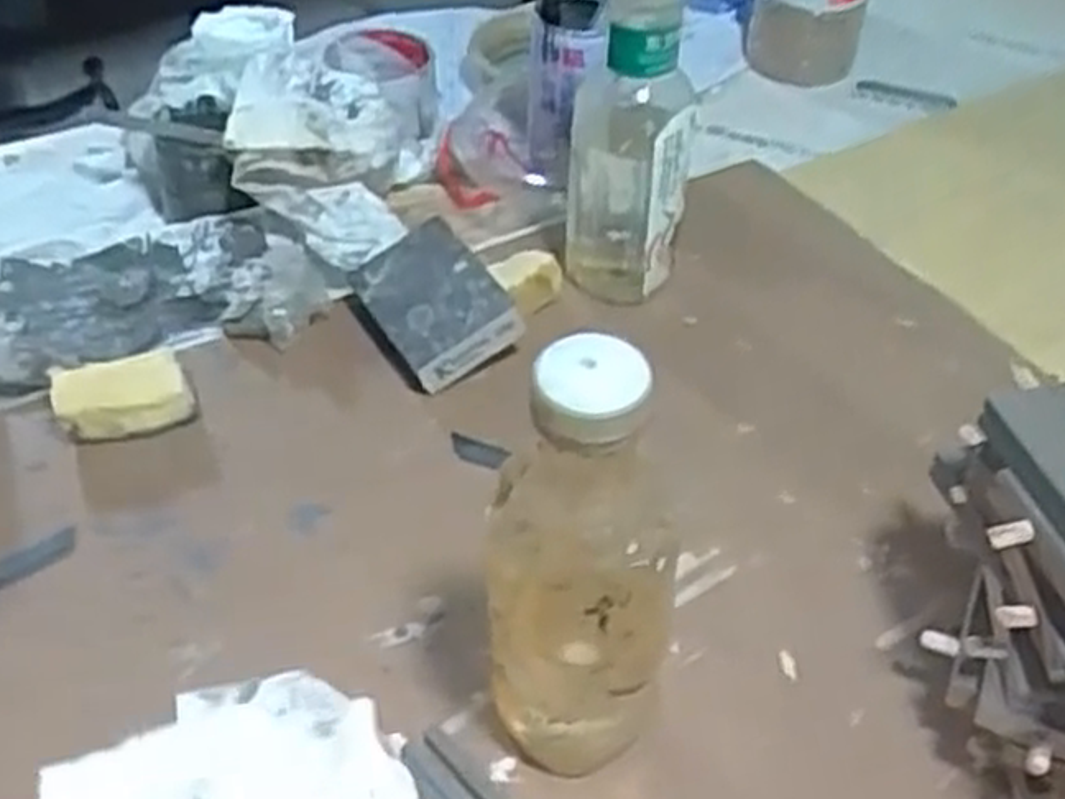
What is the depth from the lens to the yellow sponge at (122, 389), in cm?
64.7
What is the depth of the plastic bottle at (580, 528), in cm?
46.1
